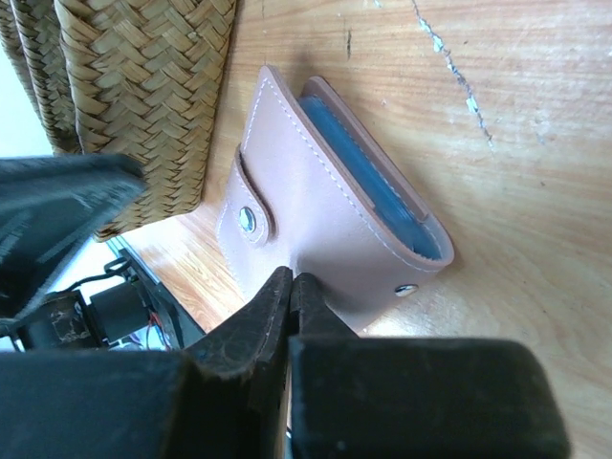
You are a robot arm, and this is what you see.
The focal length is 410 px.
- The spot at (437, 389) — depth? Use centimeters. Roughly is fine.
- ~3 cm
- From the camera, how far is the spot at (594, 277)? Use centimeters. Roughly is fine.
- ~8 cm
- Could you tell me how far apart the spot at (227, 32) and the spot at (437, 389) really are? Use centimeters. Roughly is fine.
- ~16 cm
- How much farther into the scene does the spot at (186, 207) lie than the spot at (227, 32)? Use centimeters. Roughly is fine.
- ~9 cm
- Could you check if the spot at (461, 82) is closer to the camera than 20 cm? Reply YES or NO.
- YES
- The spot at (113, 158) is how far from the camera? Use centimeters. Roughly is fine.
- ~15 cm
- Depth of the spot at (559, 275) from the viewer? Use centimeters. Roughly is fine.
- ~9 cm
